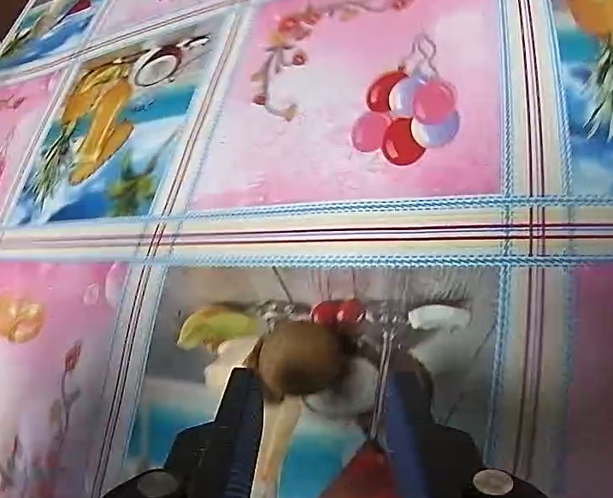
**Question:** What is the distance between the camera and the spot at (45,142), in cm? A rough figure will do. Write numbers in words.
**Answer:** thirty centimetres

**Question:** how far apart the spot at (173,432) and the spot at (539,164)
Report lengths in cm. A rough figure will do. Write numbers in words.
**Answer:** fifteen centimetres

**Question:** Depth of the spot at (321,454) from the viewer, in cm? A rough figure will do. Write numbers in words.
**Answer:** fifteen centimetres

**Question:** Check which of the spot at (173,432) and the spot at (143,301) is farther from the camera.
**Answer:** the spot at (143,301)

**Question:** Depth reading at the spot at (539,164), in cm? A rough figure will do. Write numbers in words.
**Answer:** fifteen centimetres

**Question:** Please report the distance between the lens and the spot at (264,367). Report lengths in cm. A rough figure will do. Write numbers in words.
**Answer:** fourteen centimetres

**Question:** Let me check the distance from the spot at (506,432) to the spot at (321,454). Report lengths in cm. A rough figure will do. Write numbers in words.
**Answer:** five centimetres

